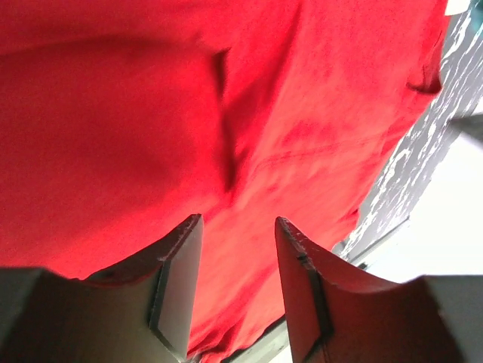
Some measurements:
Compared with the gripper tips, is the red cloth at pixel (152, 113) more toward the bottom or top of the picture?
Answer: The red cloth at pixel (152, 113) is closer to the top edge than the gripper tips.
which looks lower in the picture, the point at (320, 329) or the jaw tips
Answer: In the picture, the point at (320, 329) appears lower than the jaw tips.
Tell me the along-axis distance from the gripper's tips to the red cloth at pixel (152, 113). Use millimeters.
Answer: 19 mm.
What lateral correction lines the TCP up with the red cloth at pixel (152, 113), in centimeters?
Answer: It's 3.6 cm to the left.
